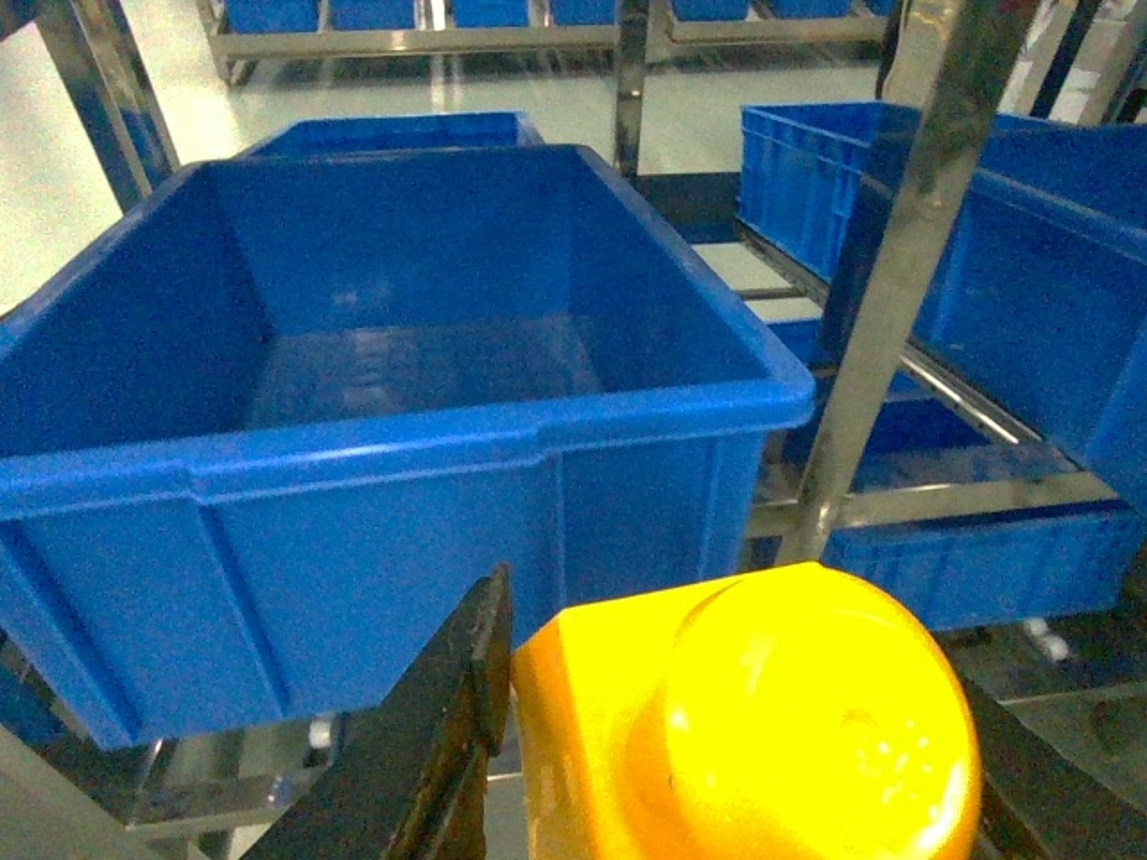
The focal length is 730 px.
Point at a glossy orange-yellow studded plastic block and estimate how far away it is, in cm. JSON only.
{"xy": [764, 726], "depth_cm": 5.9}
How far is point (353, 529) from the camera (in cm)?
28.5
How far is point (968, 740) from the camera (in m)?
0.064
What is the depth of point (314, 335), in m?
0.726
